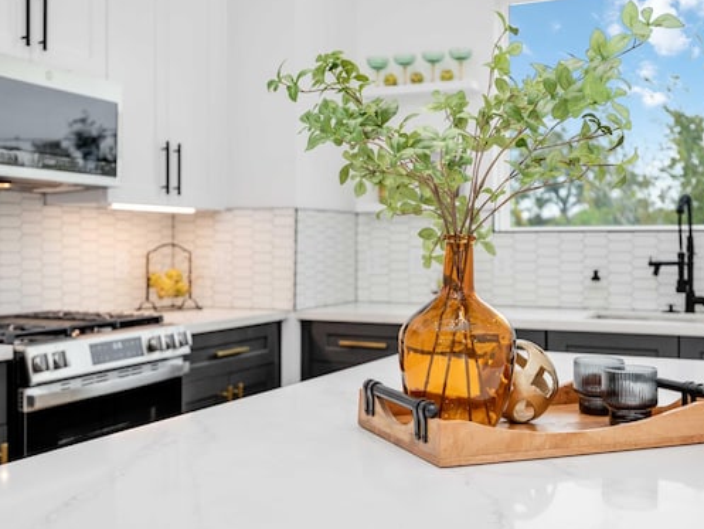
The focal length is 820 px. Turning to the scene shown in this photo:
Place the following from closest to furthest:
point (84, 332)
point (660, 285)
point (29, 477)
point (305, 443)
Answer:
point (29, 477) → point (305, 443) → point (84, 332) → point (660, 285)

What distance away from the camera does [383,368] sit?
2.10 meters

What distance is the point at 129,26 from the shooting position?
353 cm

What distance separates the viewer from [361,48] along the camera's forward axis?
463cm

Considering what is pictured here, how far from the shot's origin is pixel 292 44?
4.04 meters

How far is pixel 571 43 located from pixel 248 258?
2068 mm

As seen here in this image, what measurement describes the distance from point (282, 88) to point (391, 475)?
130 inches

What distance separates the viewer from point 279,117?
4092 millimetres

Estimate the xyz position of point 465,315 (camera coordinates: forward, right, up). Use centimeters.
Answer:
(132, 18, -8)

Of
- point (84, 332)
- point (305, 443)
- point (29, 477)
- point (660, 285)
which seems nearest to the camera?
point (29, 477)

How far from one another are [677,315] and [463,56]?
165 centimetres

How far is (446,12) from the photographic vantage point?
441 cm

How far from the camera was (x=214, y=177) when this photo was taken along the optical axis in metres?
4.09

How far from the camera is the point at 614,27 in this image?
4301 millimetres

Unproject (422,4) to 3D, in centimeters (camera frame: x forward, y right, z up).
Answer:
(447, 39, 142)

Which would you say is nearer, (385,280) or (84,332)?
(84,332)

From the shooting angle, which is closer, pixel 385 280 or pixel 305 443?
pixel 305 443

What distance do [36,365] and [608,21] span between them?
3.31 m

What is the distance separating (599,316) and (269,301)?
1619mm

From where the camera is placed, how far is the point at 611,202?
4186mm

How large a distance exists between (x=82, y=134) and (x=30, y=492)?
7.69 ft

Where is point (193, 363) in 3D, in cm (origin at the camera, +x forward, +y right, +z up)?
(339, -66, -41)

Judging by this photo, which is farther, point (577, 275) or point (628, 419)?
point (577, 275)
